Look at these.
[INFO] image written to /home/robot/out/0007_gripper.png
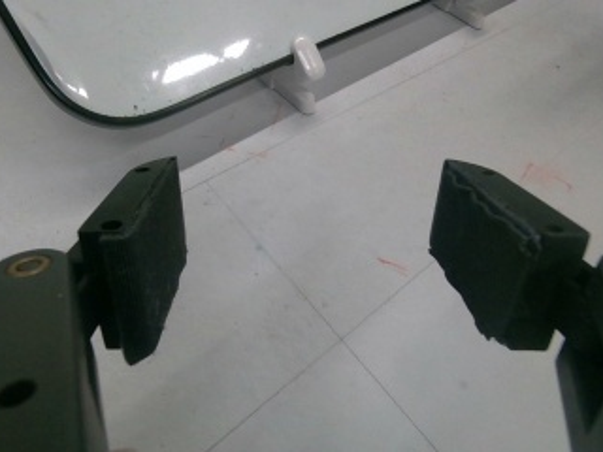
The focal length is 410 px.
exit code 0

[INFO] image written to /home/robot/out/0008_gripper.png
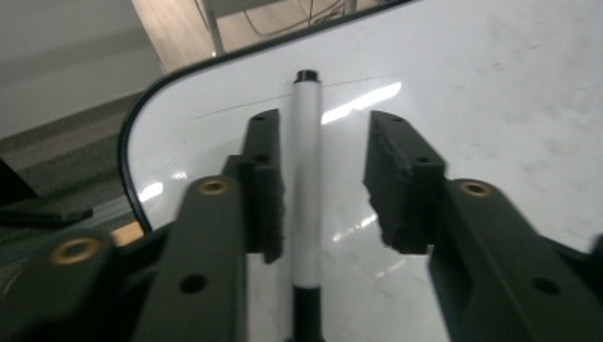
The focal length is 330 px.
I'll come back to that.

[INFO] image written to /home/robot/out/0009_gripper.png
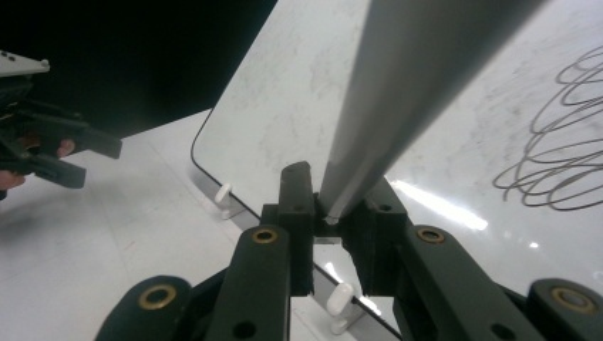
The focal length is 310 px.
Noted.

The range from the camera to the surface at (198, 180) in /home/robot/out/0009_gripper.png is 0.40 m.
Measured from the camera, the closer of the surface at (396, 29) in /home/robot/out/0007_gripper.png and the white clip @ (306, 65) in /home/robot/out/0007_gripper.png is the white clip @ (306, 65) in /home/robot/out/0007_gripper.png.
